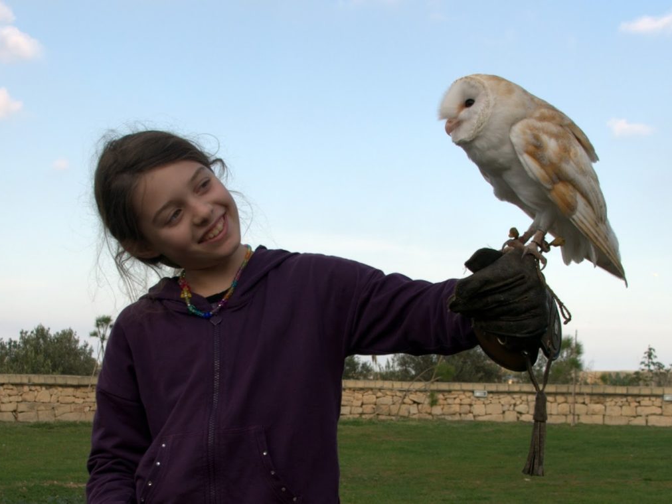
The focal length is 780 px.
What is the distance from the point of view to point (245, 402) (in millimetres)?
1729

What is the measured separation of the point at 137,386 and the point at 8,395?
13.0m

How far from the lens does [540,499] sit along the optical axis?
25.8 ft

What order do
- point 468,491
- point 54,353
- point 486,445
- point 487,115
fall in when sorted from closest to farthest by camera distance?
point 487,115 → point 468,491 → point 486,445 → point 54,353

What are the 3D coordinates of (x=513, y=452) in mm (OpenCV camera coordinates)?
(2591, 2925, 11411)

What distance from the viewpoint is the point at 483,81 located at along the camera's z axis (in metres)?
2.25

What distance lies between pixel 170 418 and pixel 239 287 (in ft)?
1.12

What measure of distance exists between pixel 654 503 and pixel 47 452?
24.2 ft

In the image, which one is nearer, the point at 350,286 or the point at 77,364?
the point at 350,286

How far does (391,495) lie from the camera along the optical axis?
7.91 meters

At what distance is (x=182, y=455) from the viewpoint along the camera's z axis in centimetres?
173

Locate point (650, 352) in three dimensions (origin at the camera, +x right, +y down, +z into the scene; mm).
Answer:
(8876, 2831, 22093)

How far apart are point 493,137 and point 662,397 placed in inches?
609

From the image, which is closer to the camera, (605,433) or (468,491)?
(468,491)

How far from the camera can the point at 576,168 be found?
7.85ft

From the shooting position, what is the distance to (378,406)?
15876 mm

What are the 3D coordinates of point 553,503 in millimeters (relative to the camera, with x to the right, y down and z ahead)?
(2127, 2455, 7652)

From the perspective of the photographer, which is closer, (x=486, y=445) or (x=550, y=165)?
(x=550, y=165)

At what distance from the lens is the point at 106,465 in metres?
1.92

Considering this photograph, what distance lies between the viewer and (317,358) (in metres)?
1.79

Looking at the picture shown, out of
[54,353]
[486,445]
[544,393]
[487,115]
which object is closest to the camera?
[544,393]

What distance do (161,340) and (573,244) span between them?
1.35 metres

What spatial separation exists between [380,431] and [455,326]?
41.1 ft
